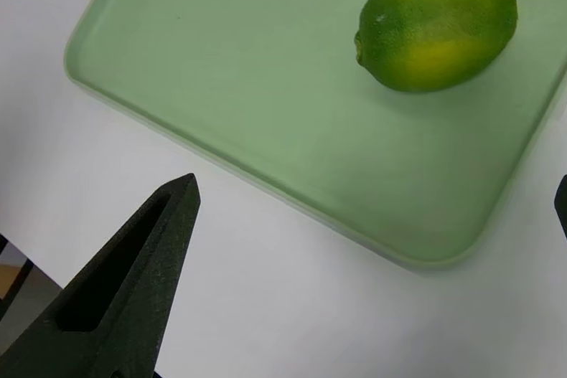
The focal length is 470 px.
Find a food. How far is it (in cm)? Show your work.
Pixel: (438, 15)
Edge pixels: (359, 27), (514, 27)
Size in pixels = 514 - 359 = 155 px
Physical size ≈ 8.0 cm
Distance from the camera = focal length × physical size / size in pixels = 470 × 8.0 / 155 = 24.3 cm
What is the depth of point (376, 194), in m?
0.282
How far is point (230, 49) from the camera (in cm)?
34.6
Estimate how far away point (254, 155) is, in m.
0.318
